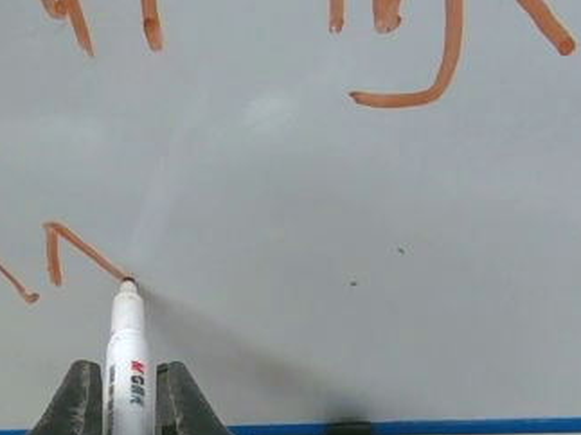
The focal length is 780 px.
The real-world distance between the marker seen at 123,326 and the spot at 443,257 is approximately 81 millimetres.
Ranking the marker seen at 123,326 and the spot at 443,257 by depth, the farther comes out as the spot at 443,257.
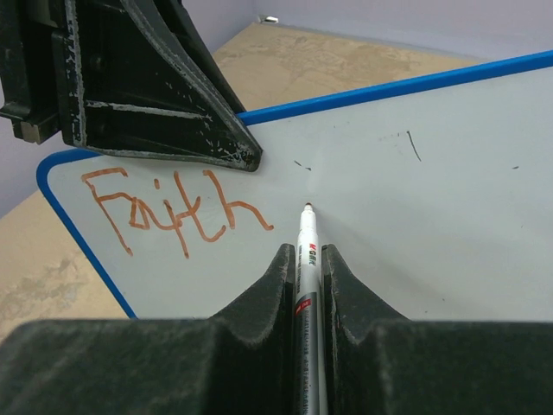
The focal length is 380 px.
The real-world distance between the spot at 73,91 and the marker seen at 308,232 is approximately 113 millimetres.
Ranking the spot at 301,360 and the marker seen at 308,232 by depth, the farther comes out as the marker seen at 308,232.
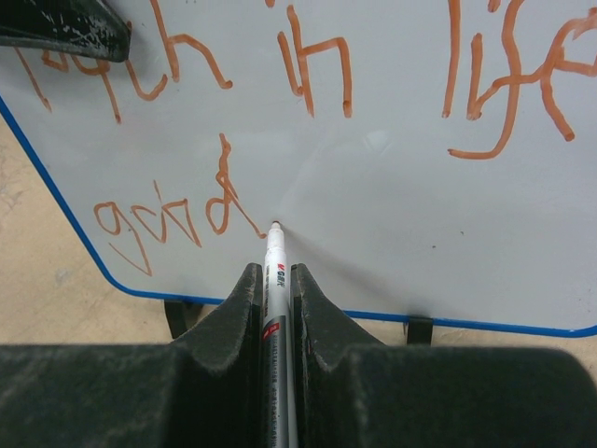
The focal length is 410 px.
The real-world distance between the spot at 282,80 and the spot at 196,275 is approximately 140 millimetres.
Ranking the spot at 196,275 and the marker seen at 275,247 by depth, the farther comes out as the spot at 196,275.
